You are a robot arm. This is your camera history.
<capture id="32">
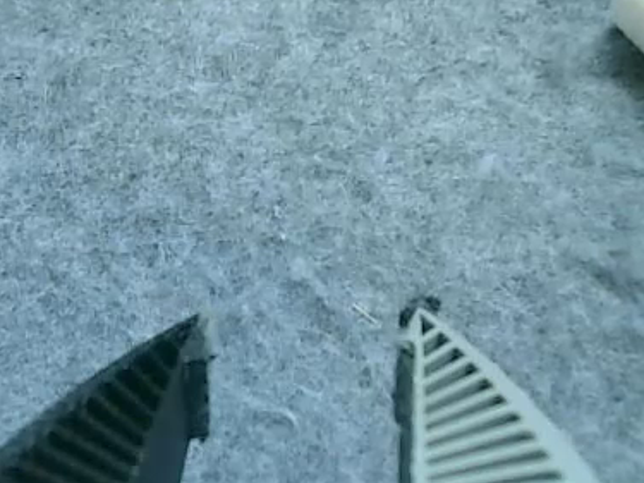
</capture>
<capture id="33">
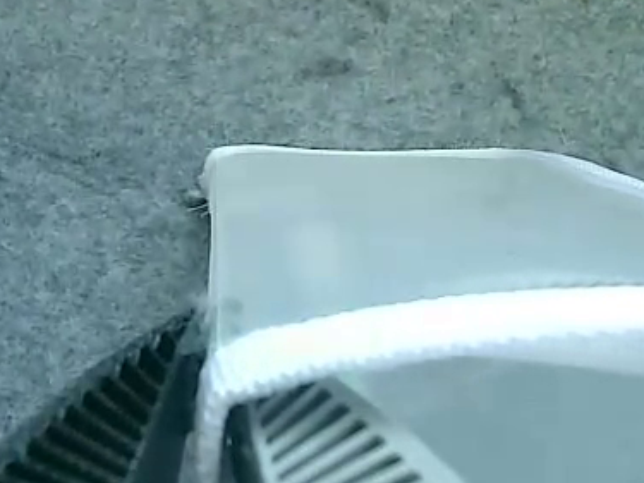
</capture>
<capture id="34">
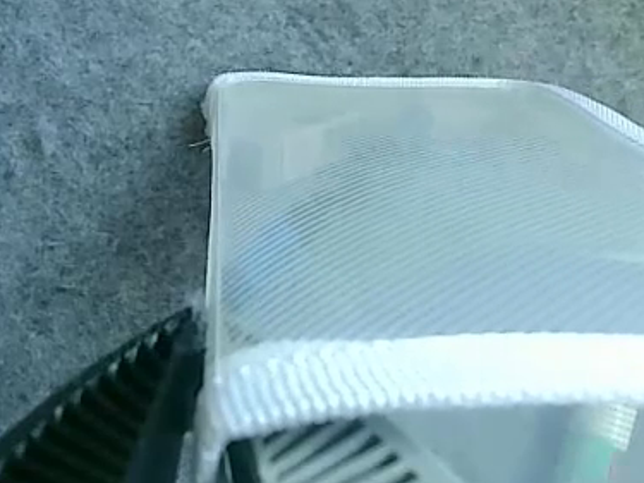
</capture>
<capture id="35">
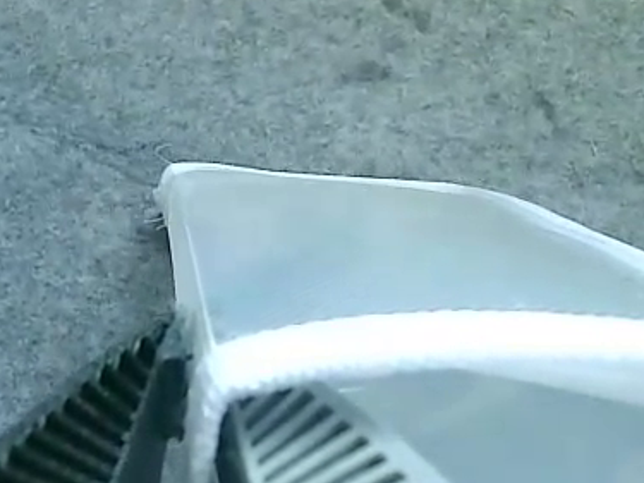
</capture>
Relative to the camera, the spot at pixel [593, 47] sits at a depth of 363 mm.
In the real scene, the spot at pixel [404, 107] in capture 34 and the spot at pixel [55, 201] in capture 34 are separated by 134 mm, point to point.
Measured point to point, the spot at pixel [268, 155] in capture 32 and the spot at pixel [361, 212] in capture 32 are 27 mm apart.
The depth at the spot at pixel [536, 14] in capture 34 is 337 mm.
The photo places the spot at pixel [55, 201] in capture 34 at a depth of 269 mm.
